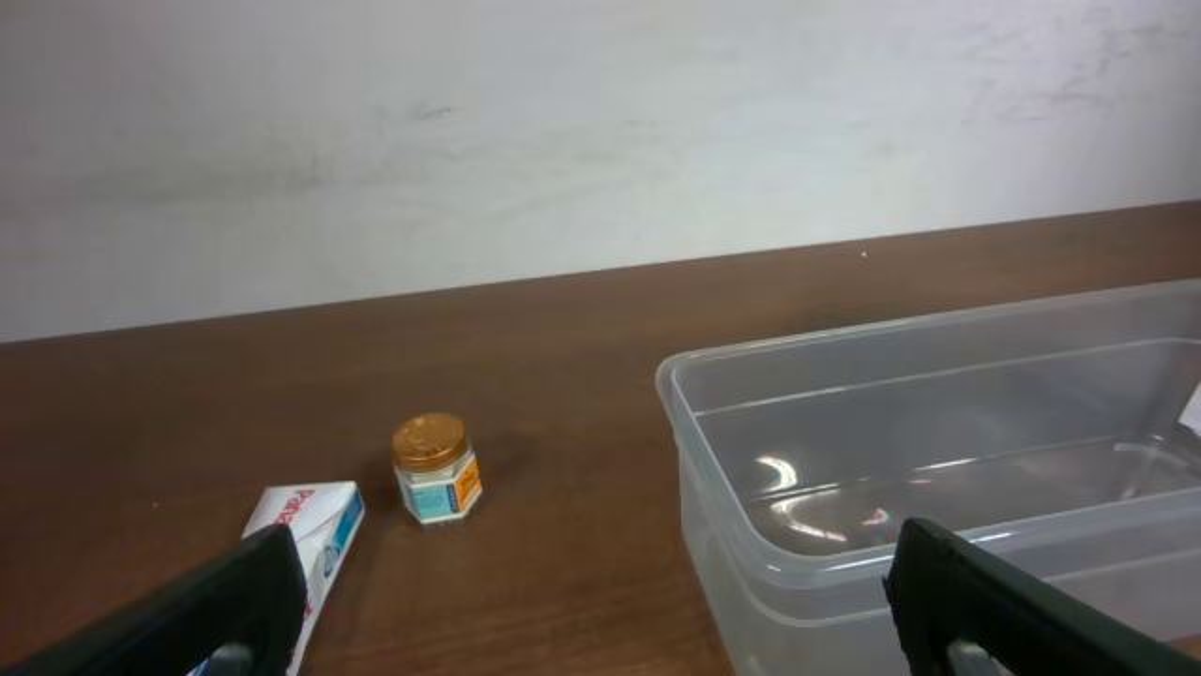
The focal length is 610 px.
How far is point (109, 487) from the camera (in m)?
0.38
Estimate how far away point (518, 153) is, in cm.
57.2
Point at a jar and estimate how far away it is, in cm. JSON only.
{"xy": [436, 468], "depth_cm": 31.8}
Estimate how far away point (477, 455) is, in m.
0.39
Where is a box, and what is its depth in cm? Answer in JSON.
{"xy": [995, 419], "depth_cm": 33.6}
